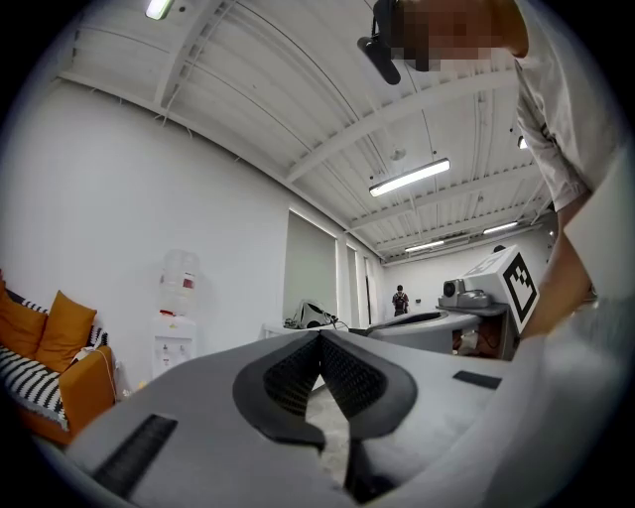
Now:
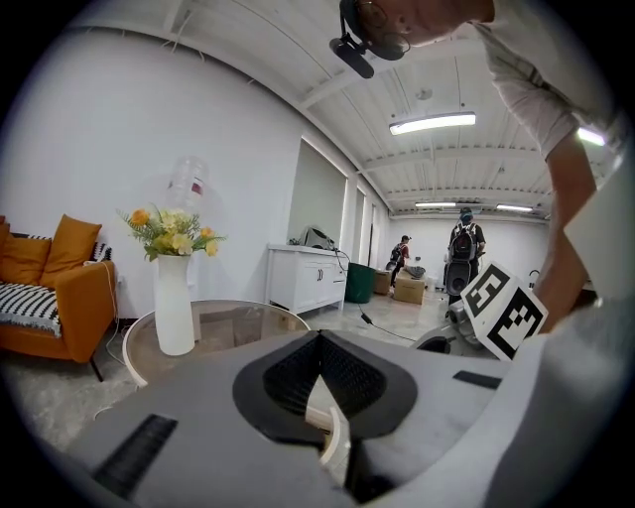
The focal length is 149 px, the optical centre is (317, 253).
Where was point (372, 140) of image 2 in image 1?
[355, 202]
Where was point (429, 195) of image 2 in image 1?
[416, 239]
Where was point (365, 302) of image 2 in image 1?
hidden
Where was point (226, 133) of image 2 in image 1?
[216, 216]
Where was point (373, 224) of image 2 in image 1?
[368, 276]
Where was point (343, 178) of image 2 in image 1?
[332, 239]
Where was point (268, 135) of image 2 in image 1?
[256, 214]
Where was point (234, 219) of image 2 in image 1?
[228, 305]
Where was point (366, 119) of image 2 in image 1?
[347, 185]
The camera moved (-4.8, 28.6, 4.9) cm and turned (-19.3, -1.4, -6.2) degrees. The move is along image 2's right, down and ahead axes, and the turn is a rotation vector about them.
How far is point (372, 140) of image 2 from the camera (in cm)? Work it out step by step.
In image 1: (355, 202)
Lens distortion: too large to triangulate
Estimated depth ≈ 230.9 cm
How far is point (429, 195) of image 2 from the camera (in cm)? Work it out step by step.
In image 1: (416, 239)
Lens distortion: too large to triangulate
Estimated depth ≈ 352.0 cm
